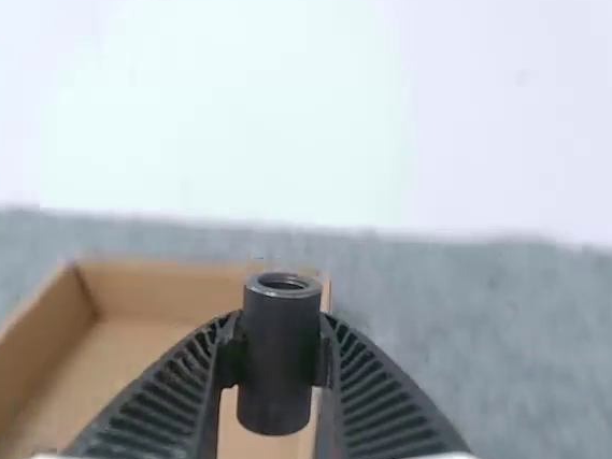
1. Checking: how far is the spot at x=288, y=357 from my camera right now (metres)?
~0.108 metres
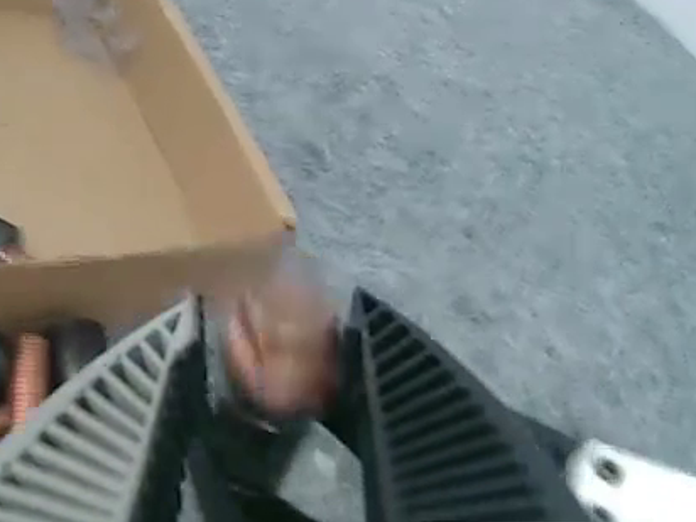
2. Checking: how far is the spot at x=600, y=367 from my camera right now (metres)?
~0.332 metres
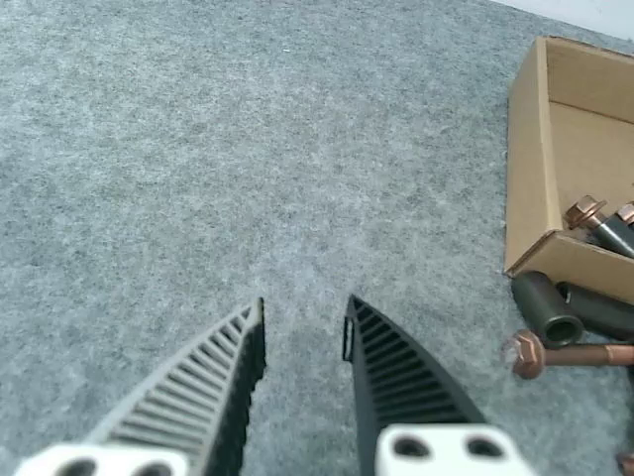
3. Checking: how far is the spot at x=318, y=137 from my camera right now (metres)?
~0.247 metres
